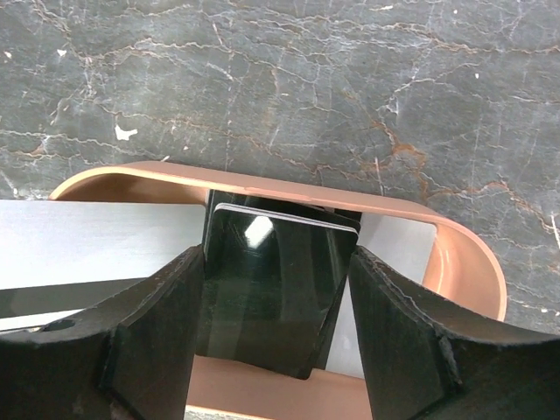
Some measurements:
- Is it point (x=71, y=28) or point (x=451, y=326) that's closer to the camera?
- Point (x=451, y=326)
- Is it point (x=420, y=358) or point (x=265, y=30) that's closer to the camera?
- Point (x=420, y=358)
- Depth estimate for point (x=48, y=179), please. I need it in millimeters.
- 190 millimetres
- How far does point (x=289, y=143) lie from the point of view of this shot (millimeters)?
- 180 millimetres
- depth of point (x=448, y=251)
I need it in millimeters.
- 176 millimetres
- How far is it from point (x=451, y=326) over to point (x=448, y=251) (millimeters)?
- 115 millimetres
